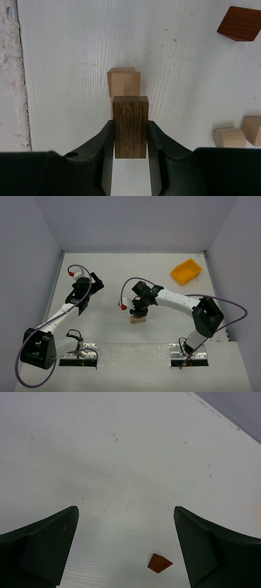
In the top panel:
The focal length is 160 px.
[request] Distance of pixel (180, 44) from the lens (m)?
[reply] 0.192 meters
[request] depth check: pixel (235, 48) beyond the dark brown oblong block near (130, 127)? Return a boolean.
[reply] true
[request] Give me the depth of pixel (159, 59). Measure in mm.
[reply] 198 millimeters
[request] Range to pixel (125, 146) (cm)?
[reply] 14.2 centimeters
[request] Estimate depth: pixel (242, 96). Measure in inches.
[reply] 8.3 inches
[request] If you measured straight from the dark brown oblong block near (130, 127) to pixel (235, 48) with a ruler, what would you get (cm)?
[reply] 16.1 centimeters
